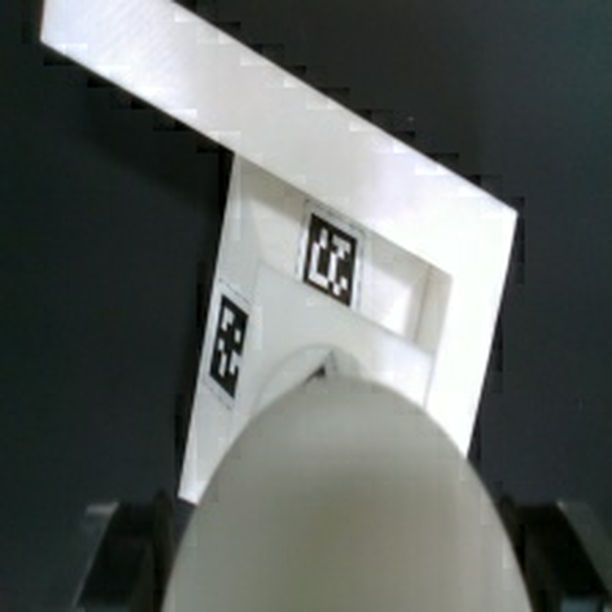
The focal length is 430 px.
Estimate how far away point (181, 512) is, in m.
0.196
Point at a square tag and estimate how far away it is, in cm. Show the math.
Position in the image: (329, 247)
Edge pixels: (302, 251), (362, 259)
Span in pixels = √((362 − 302)² + (259 − 251)²) = 61 px
Physical span ≈ 2.5 cm
Distance from the camera = focal length × physical span ÷ span in pixels = 430 × 2.5 ÷ 61 = 17.6 cm
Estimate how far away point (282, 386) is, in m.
0.128
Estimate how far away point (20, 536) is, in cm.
19.1
